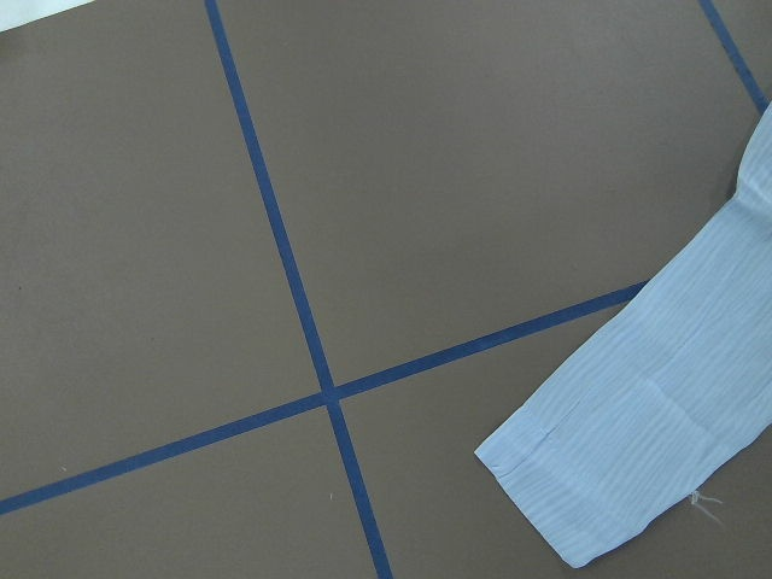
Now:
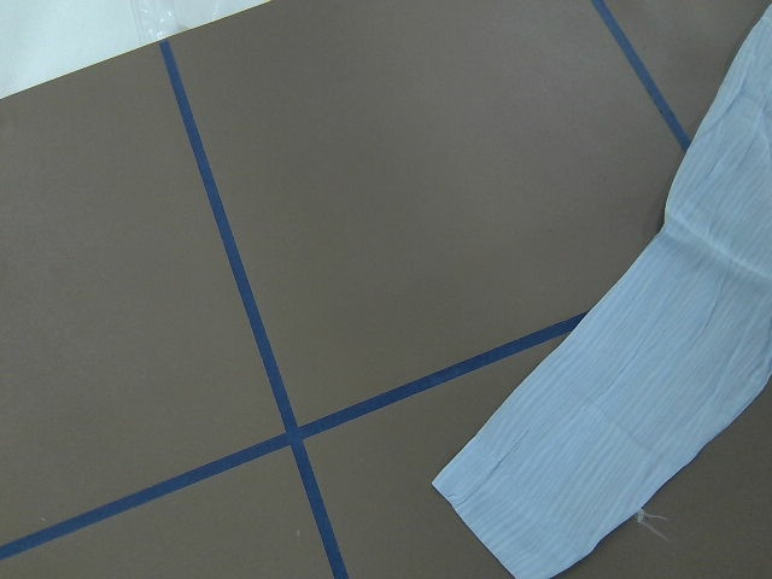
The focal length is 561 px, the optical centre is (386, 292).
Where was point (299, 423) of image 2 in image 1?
[336, 383]
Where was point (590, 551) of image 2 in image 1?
[640, 531]
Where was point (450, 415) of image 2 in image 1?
[497, 382]
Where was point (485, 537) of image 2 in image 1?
[529, 511]
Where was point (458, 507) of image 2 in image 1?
[502, 478]
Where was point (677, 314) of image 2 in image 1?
[744, 287]
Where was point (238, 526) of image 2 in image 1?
[268, 486]
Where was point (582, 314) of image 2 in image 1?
[642, 282]
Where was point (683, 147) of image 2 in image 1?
[759, 109]
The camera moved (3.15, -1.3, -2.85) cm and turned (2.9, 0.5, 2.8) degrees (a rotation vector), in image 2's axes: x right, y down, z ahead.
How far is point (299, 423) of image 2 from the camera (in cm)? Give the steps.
In image 1: (336, 383)
Lens distortion: small
With the camera's turn undone = (336, 383) rotated by (-2.9, -0.5, -2.8) degrees = (336, 415)
Parallax in x = 336 - 299 = 37 px
Pixels from centre = 336 - 386 = -50 px
Depth = (focal length * move right - pixels from centre * move ahead) / parallax = (561 * 3.15 - (-50) * (-2.85)) / 37 = (1767.15 - 142.5) / 37 = 1624.65 / 37 = 43.9 cm
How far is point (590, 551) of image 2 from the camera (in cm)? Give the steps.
In image 1: (640, 531)
Lens distortion: small
With the camera's turn undone = (640, 531) rotated by (-2.9, -0.5, -2.8) degrees = (652, 551)
Parallax in x = 652 - 590 = 62 px
Pixels from centre = 652 - 386 = 266 px
Depth = (focal length * move right - pixels from centre * move ahead) / parallax = (561 * 3.15 - 266 * (-2.85)) / 62 = (1767.15 - (-758.1)) / 62 = 2525.25 / 62 = 40.7 cm
